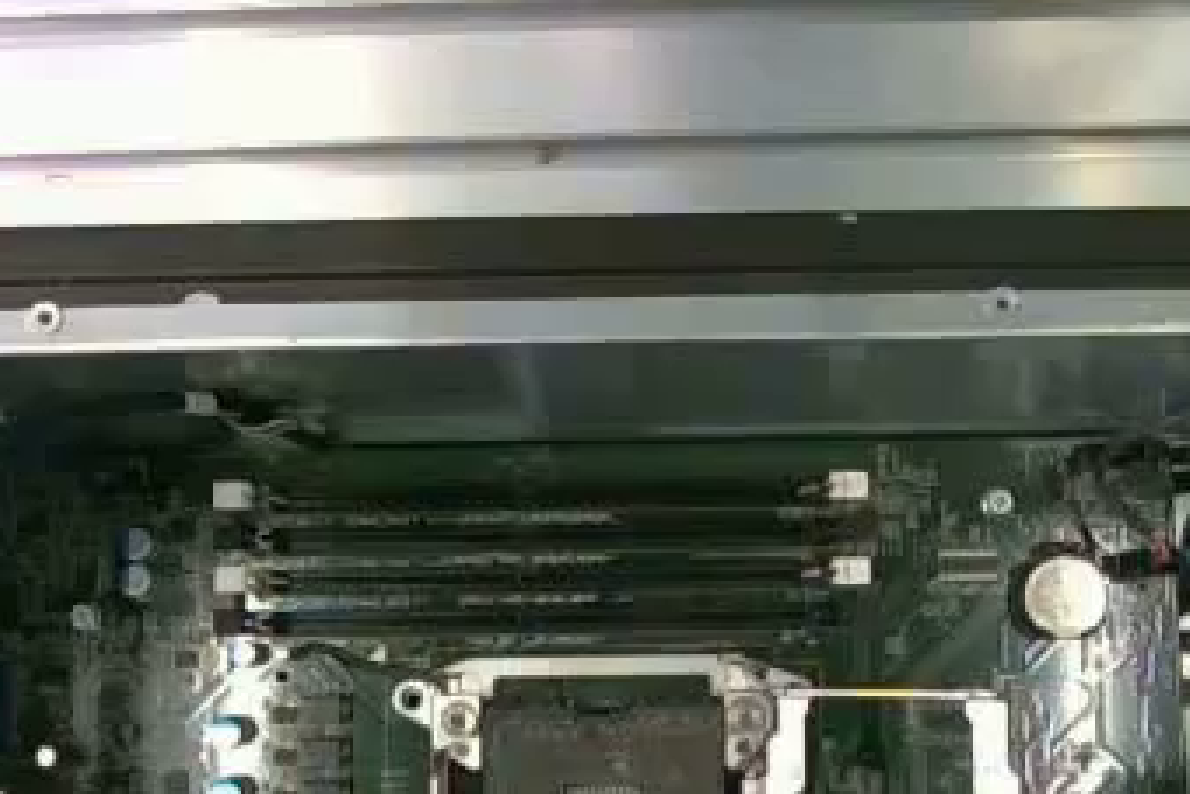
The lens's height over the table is 0.361 m.
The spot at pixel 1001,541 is 0.017 m above the table.
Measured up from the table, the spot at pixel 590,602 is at 0.017 m.
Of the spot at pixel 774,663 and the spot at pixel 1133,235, the spot at pixel 1133,235 is higher.
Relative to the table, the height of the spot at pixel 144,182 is 0.000 m.
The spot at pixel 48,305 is 0.164 m above the table.
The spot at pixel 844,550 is 0.027 m above the table.
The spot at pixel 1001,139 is 0.000 m above the table.
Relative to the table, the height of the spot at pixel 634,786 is 0.020 m.
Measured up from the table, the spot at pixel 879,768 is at 0.015 m.
